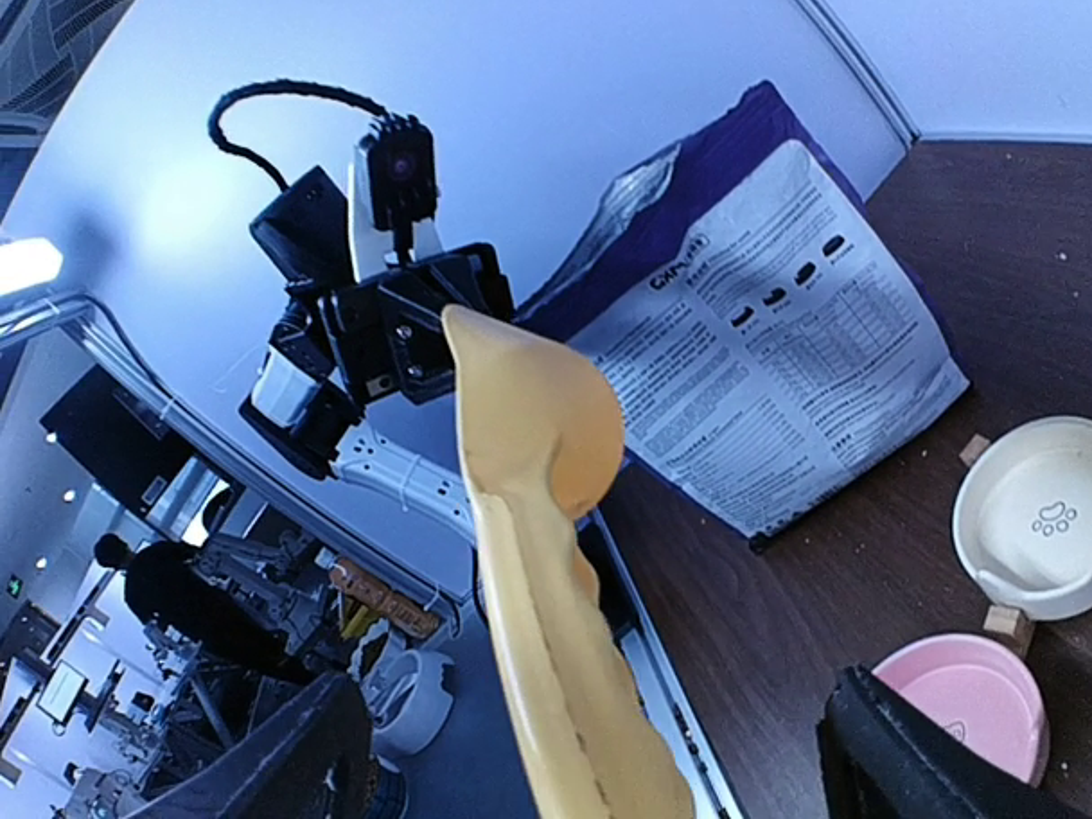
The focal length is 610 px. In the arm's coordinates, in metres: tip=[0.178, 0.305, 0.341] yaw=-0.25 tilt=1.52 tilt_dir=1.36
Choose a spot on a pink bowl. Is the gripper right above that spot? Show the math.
Pink bowl: at (963, 679)
Spot straight below the gripper: below the image
Error right in the image ≈ 0.025 m
Error up in the image ≈ 0.116 m
Image right, in the arm's axes = (cos(yaw), sin(yaw)) = (cos(-0.25), sin(-0.25)) = (0.969, -0.247)
Image up, in the arm's axes = (-sin(yaw), cos(yaw)) = (0.247, 0.969)
Move = error right × image right + error up × image up = 0.025 × (0.969, -0.247) + 0.116 × (0.247, 0.969) = (0.053, 0.106) m
Target = tip + move = (0.178, 0.305) + (0.053, 0.106) = (0.231, 0.411) m
Length of the move = √(0.053² + 0.106²) = 0.119 m
Lined up (within 0.02 m)? 0.119 ≥ 0.02, so no
